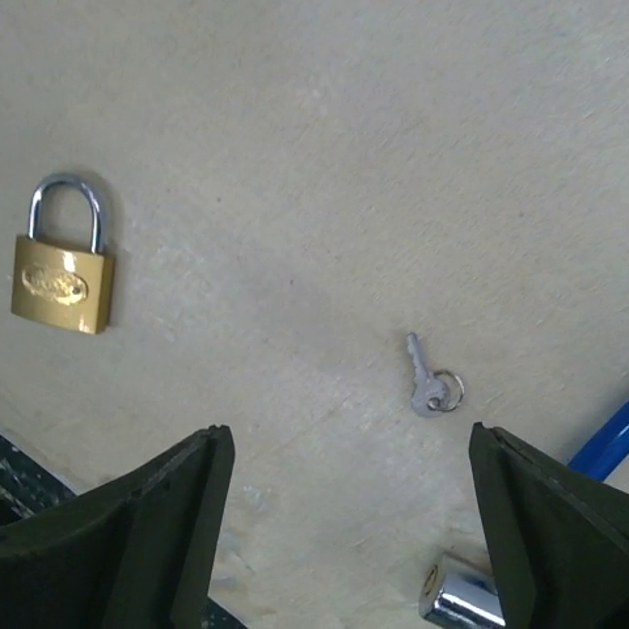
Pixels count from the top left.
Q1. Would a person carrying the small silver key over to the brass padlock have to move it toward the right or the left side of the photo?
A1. Left

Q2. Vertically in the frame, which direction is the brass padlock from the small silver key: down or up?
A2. Up

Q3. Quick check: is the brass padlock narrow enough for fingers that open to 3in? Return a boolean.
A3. True

